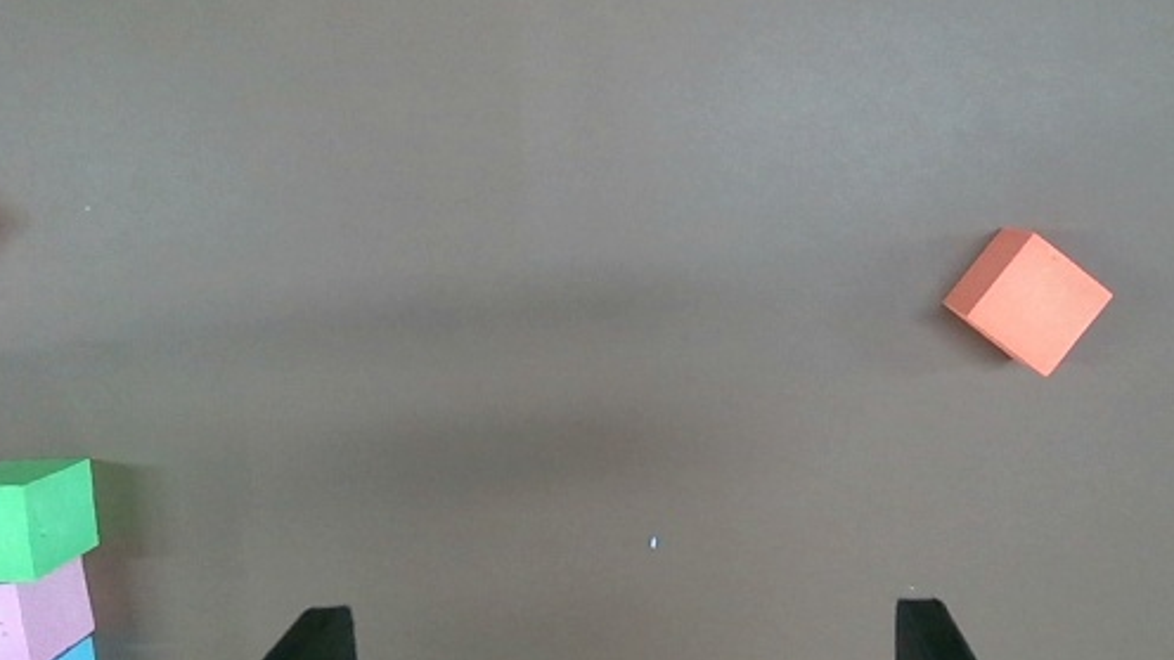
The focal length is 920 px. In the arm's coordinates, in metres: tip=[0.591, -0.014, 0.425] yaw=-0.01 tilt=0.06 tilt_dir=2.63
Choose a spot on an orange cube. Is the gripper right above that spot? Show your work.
Orange cube: pixel (1021, 294)
Going straight down, the gripper lands at: (701, 320)
Error right in the picture ≈ 0.186 m
Error up in the picture ≈ 0.021 m
Picture right, in the arm's axes = (cos(yaw), sin(yaw)) = (cos(-0.01), sin(-0.01)) = (1.000, -0.010)
Picture up, in the arm's axes = (-sin(yaw), cos(yaw)) = (0.010, 1.000)
Move = error right · picture right + error up · picture up = 0.186 · (1.000, -0.010) + 0.021 · (0.010, 1.000) = (0.186, 0.019) m
Goal = tip + move = (0.591, -0.014) + (0.186, 0.019) = (0.777, 0.005) m
Length of the move = √(0.186² + 0.019²) = 0.187 m
Lined up (within 0.02 m)? 0.187 ≥ 0.02, so no
